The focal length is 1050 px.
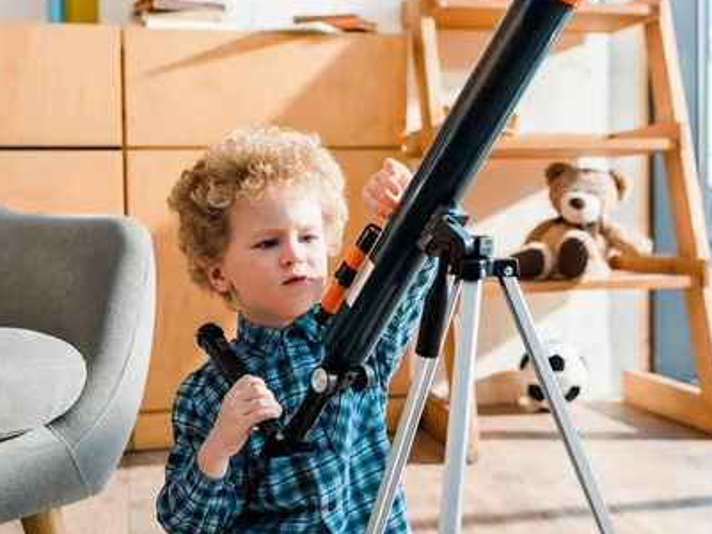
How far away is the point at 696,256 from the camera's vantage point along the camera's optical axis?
8.05 ft

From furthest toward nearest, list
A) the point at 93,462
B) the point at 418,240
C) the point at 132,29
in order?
the point at 132,29 → the point at 93,462 → the point at 418,240

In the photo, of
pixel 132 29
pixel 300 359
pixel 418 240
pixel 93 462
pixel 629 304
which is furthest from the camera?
pixel 629 304

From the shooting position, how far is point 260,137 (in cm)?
116

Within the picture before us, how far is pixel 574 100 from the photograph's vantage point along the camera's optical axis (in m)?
2.92

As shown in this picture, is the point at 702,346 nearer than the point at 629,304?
Yes

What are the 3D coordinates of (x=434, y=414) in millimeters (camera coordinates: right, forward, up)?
(187, 2524, -353)

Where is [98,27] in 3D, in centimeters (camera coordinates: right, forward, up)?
(-58, 239, 54)

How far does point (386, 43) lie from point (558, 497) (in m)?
1.14

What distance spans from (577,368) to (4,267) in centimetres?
153

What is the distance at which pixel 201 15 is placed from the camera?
8.24ft

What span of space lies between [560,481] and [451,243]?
1.45 m

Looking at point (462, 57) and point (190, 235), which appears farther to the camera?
point (462, 57)

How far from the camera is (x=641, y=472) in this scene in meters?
2.16

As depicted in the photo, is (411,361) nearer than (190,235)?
No

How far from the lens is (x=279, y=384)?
112cm

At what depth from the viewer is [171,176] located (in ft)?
7.96

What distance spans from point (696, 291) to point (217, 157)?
1634mm

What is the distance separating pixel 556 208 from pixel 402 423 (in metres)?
1.93

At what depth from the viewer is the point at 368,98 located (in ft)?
8.21

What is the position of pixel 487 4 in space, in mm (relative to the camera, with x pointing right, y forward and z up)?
(307, 2436, 614)

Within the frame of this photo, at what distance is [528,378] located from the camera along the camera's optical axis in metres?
2.78

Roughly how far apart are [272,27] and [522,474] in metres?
1.27
